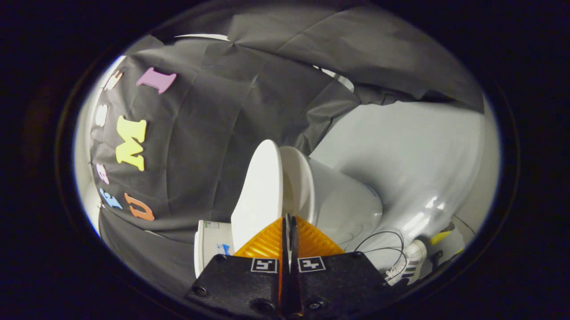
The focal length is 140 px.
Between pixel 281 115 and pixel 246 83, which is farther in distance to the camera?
pixel 281 115

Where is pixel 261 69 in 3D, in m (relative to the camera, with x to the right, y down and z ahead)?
(-0.165, -0.633, 0.660)

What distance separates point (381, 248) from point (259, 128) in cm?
102.8

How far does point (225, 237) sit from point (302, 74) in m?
1.027

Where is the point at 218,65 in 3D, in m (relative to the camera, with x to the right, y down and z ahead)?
(-0.424, -0.674, 0.580)

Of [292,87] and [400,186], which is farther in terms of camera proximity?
[292,87]

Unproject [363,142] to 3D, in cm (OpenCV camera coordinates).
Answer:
(37.5, -11.2, 64.8)

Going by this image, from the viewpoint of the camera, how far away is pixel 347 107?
79.0 centimetres

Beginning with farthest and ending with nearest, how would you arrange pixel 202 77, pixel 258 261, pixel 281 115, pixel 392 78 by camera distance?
pixel 281 115, pixel 202 77, pixel 392 78, pixel 258 261

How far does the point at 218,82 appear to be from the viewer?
2.211 feet

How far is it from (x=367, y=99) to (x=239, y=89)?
77.0cm

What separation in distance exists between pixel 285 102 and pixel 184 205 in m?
1.192

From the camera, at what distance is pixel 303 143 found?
1.101m

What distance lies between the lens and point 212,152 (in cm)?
86.4

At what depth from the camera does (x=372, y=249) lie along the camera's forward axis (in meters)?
0.369

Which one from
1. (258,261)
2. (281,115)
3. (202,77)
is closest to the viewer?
(258,261)

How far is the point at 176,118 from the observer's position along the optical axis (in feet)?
2.123

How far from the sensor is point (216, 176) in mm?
939

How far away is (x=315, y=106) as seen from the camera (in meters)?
0.886

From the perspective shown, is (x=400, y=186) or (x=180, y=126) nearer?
(x=400, y=186)

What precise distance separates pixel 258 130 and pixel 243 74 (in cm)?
46.2

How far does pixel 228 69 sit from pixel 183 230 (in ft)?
5.262

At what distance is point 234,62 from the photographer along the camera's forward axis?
59.1cm
